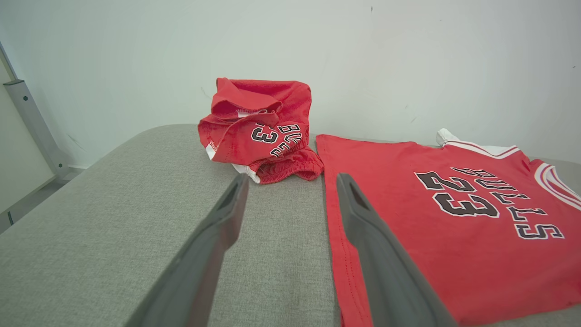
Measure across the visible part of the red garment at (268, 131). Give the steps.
Real size ~ 14.3 cm
Opposite edges: (198, 129), (308, 133)
Apparent size = sqrt((308 - 198)**2 + (133 - 129)**2) = 110 px
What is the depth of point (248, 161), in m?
0.259
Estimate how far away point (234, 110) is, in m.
0.263
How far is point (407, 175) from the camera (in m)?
0.311
